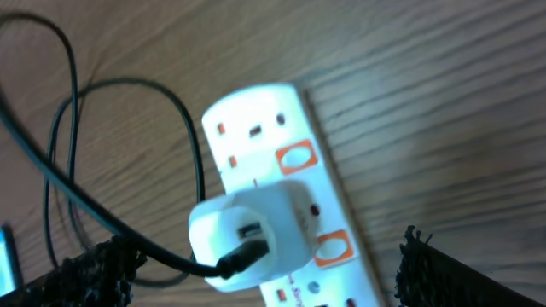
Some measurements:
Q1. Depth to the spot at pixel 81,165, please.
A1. 11.1 inches

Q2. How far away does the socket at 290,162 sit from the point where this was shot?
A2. 6.2 inches

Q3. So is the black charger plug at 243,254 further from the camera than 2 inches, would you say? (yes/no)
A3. yes

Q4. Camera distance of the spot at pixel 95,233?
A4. 11.0 inches

